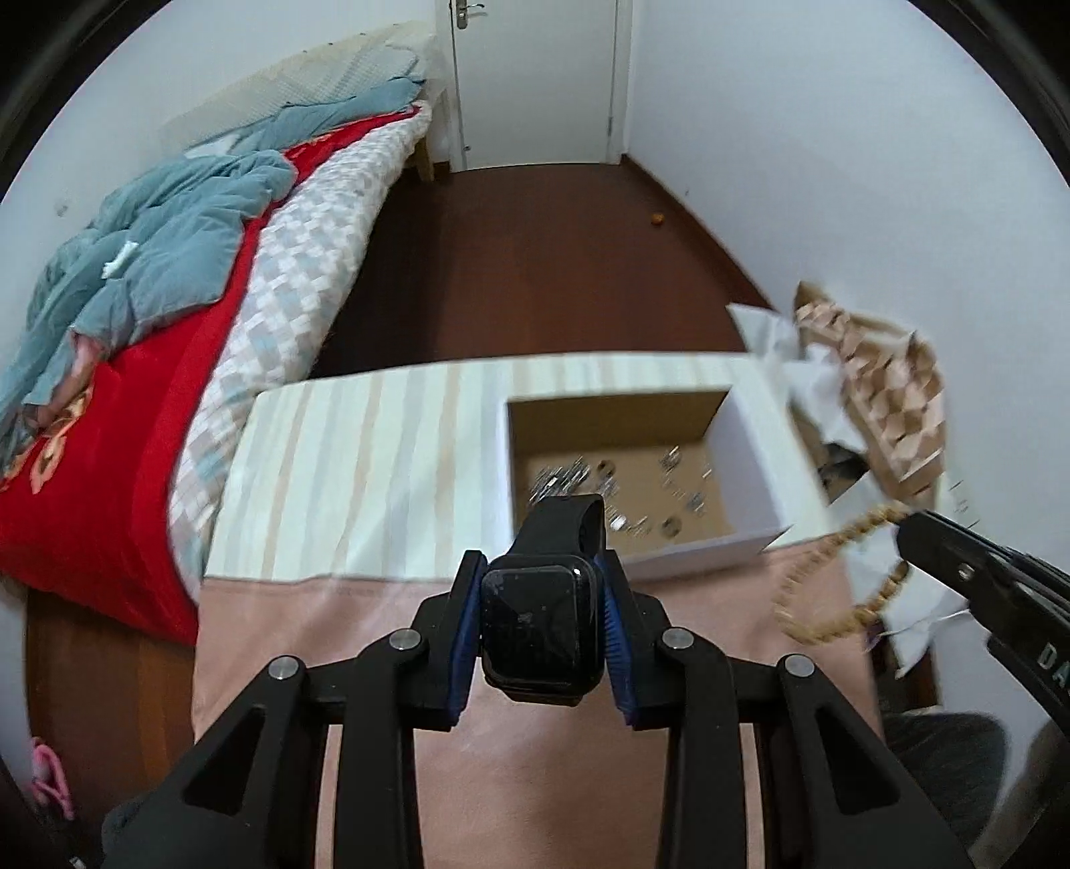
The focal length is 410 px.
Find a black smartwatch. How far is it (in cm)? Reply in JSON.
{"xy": [540, 595], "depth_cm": 10.0}
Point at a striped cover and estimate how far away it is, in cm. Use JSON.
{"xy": [384, 472], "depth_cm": 32.8}
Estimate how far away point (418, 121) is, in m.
1.105
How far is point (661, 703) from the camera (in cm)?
6.5
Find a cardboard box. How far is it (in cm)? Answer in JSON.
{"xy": [633, 430], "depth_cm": 32.0}
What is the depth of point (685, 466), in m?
0.330
